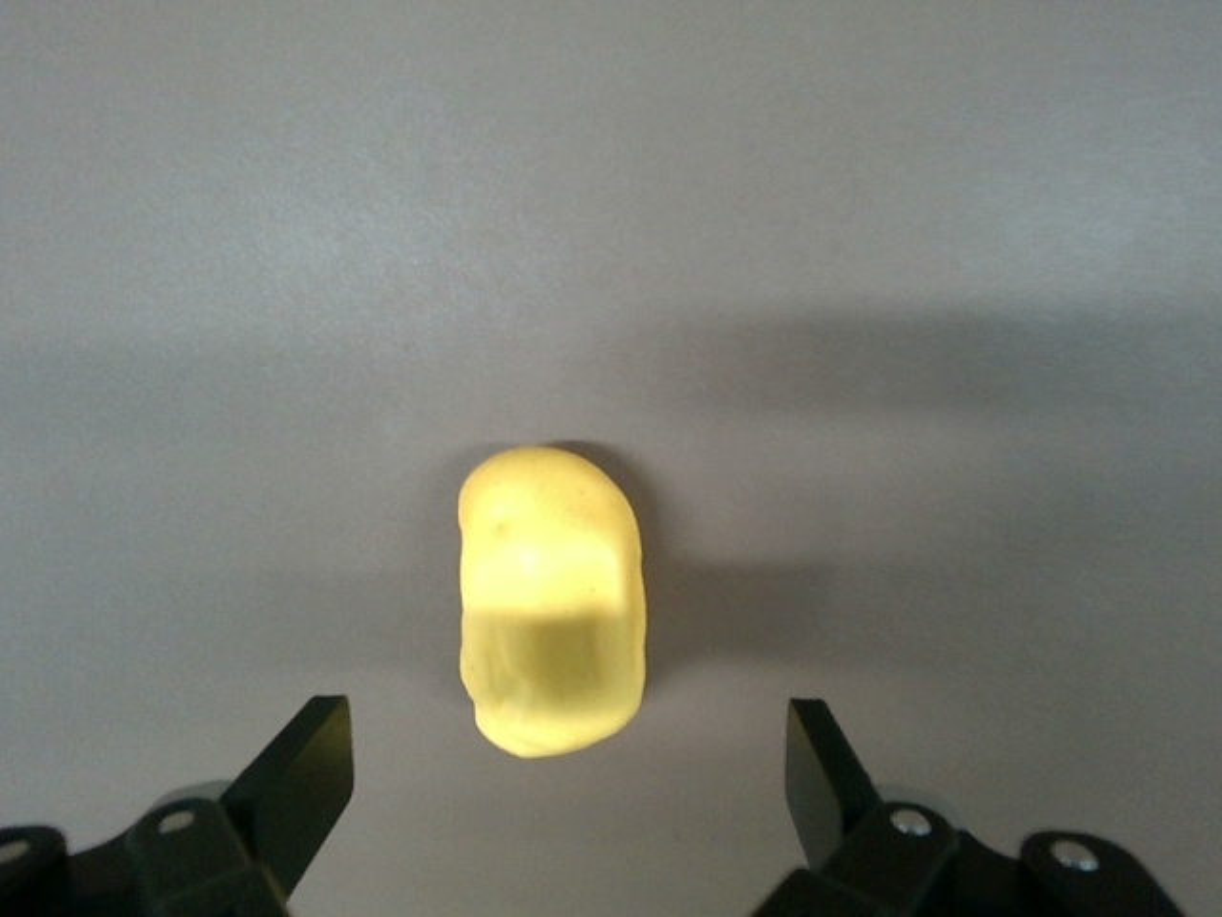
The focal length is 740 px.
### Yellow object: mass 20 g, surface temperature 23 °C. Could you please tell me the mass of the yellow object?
The mass of the yellow object is 20 g.

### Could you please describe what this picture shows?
A smooth, rounded yellow object lies on a plain grey surface, with two black gripper fingers visible at the bottom of the picture.

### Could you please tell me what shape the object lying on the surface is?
It is an elongated, rounded shape, roughly like an oval.

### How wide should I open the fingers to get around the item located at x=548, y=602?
0.052 m.

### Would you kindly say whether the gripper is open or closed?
The gripper is open.

